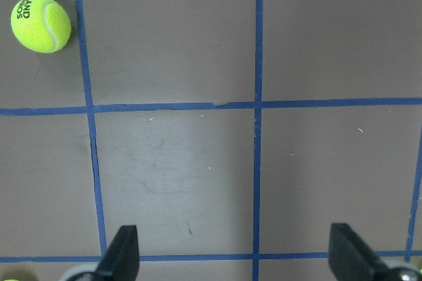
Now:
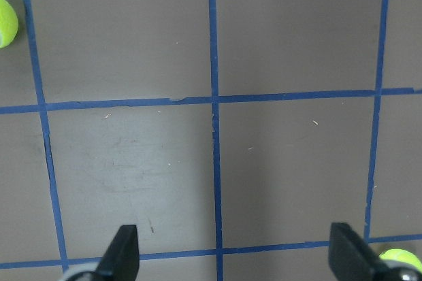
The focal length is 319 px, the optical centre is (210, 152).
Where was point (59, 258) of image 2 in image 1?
[100, 254]
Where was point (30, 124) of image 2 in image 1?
[78, 124]
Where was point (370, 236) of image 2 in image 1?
[413, 248]
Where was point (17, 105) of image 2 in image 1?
[66, 106]
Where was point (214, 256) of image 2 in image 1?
[250, 260]
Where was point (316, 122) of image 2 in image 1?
[361, 130]
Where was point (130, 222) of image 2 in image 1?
[169, 223]
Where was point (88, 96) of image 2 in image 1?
[134, 99]
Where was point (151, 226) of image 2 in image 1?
[189, 228]
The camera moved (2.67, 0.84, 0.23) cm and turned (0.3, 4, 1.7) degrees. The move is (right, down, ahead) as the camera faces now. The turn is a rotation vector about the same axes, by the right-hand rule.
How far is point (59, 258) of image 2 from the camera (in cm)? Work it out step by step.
In image 1: (100, 254)
Lens distortion: small
Without the rotation = (100, 254) rotated by (-0.3, -4, -1.7) degrees = (77, 262)
Shift in x = 77 − 59 = 18 px
Pixels from centre = 77 − 210 = -133 px
Depth = (focal length × move right − pixels from centre × move ahead) ÷ shift = (319 × 2.67 − (-133) × 0.23) ÷ 18 = (851.73 − (-30.59)) ÷ 18 = 882.32 ÷ 18 = 49.0 cm
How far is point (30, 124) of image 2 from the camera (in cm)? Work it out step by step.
In image 1: (78, 124)
Lens distortion: small
Without the rotation = (78, 124) rotated by (-0.3, -4, -1.7) degrees = (50, 129)
Shift in x = 50 − 30 = 20 px
Pixels from centre = 50 − 210 = -160 px
Depth = (focal length × move right − pixels from centre × move ahead) ÷ shift = (319 × 2.67 − (-160) × 0.23) ÷ 20 = (851.73 − (-36.8)) ÷ 20 = 888.53 ÷ 20 = 44.4 cm
